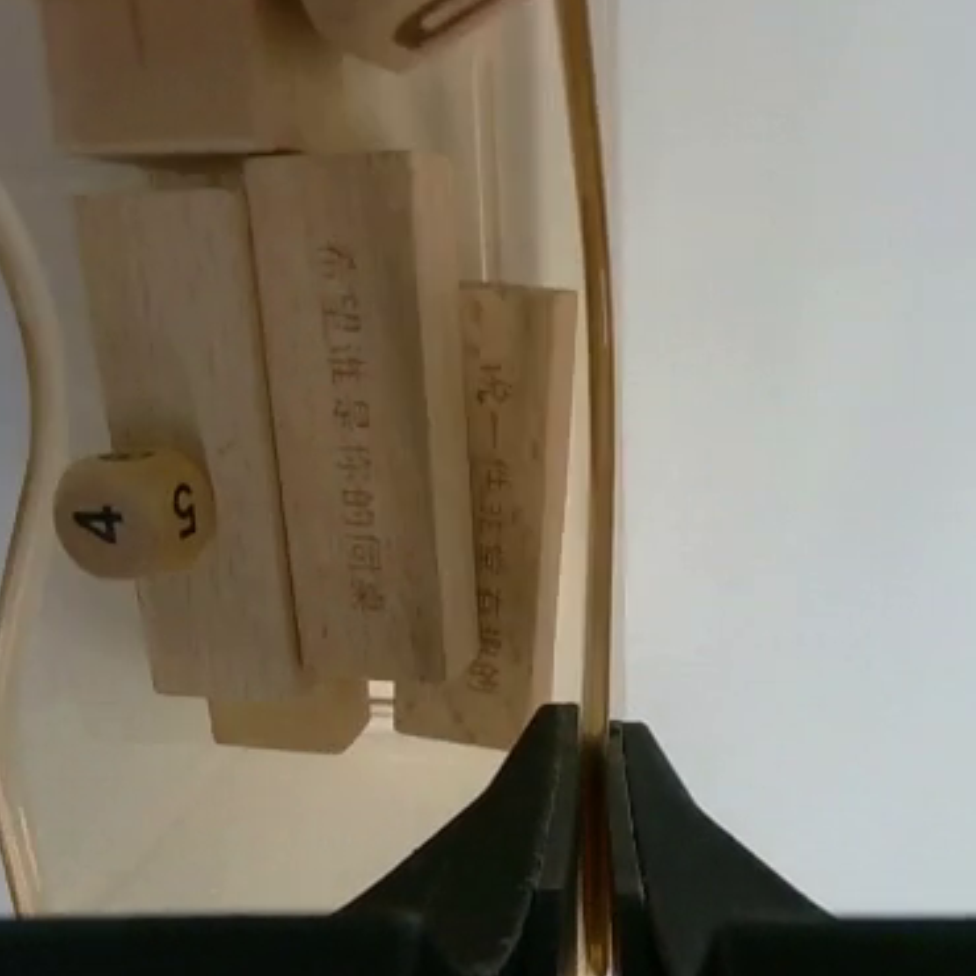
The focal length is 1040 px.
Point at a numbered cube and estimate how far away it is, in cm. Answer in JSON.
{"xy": [130, 510], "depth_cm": 12.7}
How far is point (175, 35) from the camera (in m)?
0.120
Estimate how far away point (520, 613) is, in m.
0.154
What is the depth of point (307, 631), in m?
0.145
